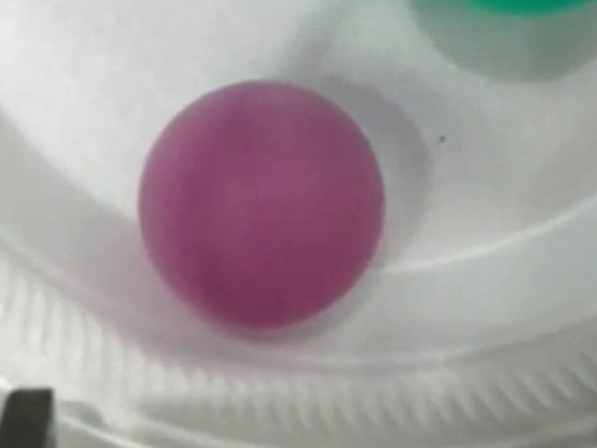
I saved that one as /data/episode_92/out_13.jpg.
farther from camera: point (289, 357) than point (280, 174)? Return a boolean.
True

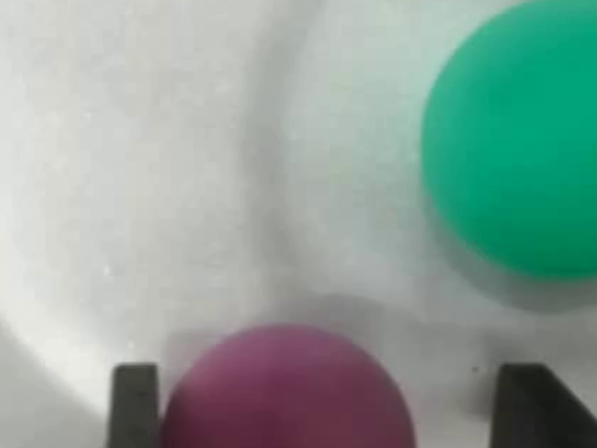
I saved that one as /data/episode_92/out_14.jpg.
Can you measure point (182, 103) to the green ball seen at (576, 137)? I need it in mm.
Around 62 mm

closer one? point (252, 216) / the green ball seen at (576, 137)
The green ball seen at (576, 137)

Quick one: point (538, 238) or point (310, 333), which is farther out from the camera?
Point (310, 333)

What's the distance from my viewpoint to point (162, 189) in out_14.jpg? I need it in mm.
Around 176 mm

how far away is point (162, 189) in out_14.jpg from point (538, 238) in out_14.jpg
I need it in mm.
Around 61 mm

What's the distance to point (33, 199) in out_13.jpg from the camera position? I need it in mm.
Around 188 mm

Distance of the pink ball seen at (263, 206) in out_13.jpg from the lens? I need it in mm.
Around 164 mm

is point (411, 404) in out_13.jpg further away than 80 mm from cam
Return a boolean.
True

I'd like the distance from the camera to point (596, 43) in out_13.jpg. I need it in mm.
Around 191 mm

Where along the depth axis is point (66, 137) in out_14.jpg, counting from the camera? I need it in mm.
Around 172 mm

